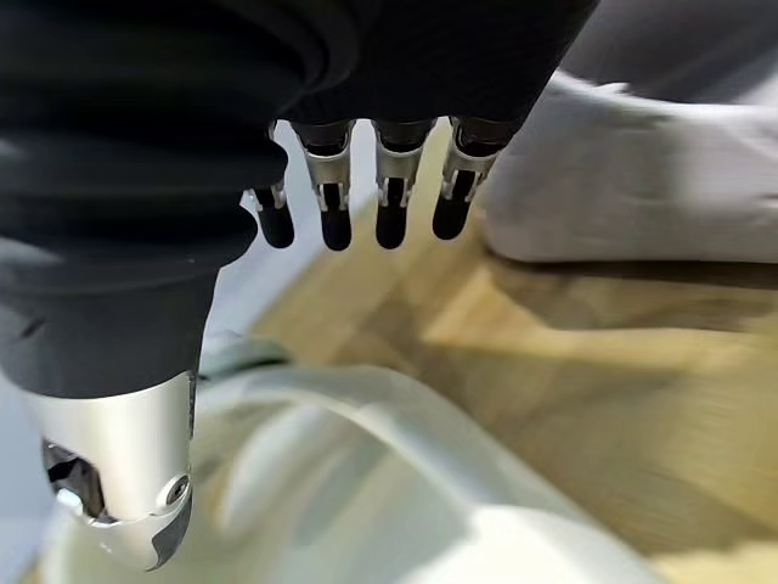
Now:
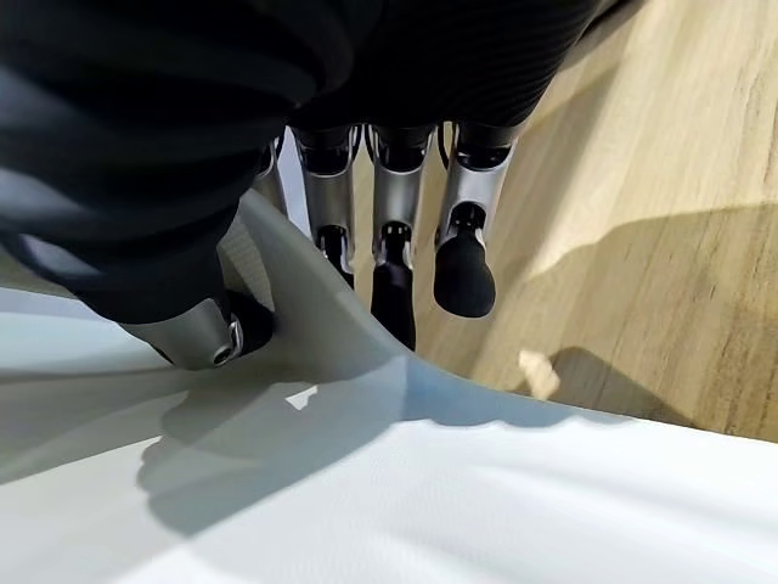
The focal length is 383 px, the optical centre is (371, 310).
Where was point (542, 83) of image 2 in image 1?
on the gripper
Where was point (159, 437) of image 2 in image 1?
out of view
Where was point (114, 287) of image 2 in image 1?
on the gripper
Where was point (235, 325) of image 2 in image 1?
on the gripper
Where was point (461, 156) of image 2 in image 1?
on the gripper
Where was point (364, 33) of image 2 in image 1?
on the gripper
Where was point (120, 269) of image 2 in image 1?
on the gripper
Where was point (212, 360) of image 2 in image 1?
on the gripper
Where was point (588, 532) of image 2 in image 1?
out of view
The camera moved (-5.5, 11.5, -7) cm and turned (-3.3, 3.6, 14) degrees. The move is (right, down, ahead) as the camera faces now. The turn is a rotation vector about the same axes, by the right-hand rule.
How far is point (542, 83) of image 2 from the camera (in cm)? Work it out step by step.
In image 1: it moves with the camera, so can't triangulate
Estimated depth ≈ 8.0 cm
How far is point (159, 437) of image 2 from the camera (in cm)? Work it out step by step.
In image 1: out of view, so can't triangulate
Estimated depth ≈ 11.6 cm
